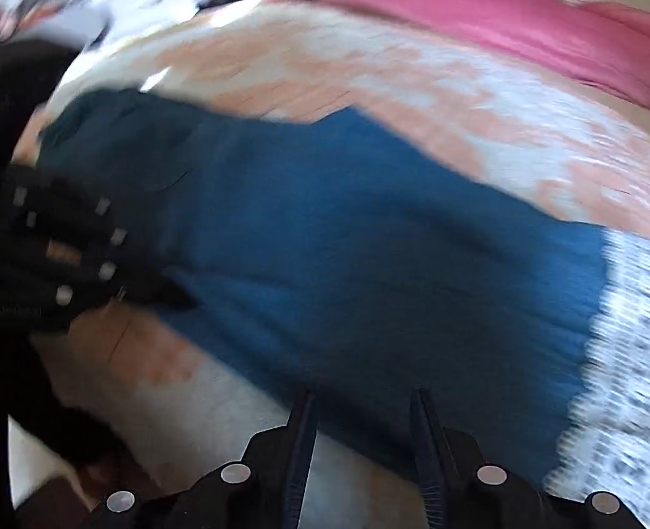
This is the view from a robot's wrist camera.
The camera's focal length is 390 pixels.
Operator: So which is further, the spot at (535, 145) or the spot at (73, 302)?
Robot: The spot at (535, 145).
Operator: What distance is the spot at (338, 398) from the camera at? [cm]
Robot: Roughly 16.1 cm.
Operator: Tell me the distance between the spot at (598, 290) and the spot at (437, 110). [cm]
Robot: Roughly 27.7 cm.
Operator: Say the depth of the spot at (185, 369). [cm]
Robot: Roughly 18.5 cm.
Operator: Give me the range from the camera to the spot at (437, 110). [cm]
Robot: Roughly 39.0 cm.
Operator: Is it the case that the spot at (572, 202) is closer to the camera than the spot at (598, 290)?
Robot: No.
